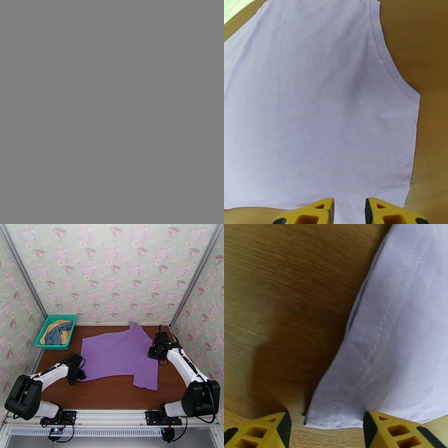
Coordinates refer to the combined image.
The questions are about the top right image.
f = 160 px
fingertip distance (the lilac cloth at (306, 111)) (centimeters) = 16
